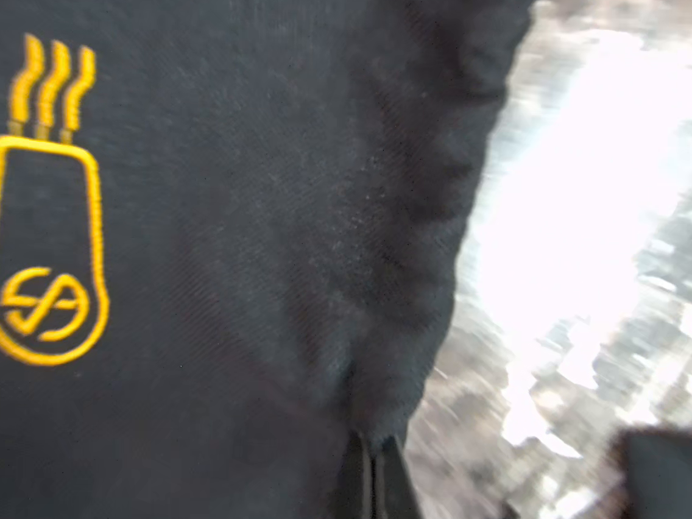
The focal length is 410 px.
Operator: how far away is point (186, 247) from the camera in this shot
[1] 115 millimeters
[2] 247 millimeters
Robot: [1]
Operator: Give the depth of point (2, 161) relative to the camera.
[1] 70 millimeters
[2] 106 millimeters
Robot: [2]
Operator: Find the distance between the black pouch at (244, 170) and the camera.
[1] 108 millimeters
[2] 187 millimeters
Robot: [1]
